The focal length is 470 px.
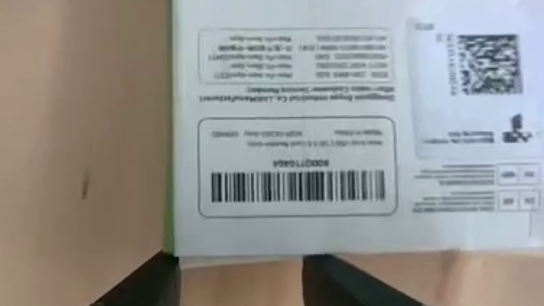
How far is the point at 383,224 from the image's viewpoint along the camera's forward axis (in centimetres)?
10.6

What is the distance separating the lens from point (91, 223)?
112 millimetres

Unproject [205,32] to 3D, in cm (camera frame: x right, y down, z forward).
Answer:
(-1.5, -2.7, 10.7)

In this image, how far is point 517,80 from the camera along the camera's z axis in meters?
0.116

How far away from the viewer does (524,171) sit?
11.3 cm

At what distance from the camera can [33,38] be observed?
0.371 feet

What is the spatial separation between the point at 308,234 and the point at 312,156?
1.7 centimetres

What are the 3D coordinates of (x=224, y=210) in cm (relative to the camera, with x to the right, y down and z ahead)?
(-1.0, 1.2, 10.1)

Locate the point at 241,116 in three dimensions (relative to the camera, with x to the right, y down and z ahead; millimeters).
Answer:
(-7, -8, 105)

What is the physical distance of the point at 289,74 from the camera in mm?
108

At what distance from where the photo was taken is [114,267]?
11.2 cm

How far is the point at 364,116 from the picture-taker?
10.9 cm

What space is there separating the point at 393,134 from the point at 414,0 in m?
0.032

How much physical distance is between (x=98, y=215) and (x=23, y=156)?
0.024m

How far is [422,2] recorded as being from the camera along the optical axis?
0.116 metres

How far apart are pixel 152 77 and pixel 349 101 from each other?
4.8cm
